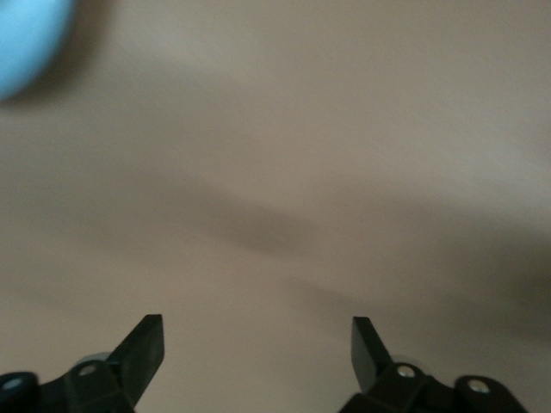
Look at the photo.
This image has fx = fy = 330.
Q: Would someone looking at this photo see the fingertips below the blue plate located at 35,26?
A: yes
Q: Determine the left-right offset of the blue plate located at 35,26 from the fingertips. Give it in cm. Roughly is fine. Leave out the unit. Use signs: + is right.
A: -15
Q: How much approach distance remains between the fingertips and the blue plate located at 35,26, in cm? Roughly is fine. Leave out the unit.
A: 7
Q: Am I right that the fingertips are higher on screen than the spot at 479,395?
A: yes
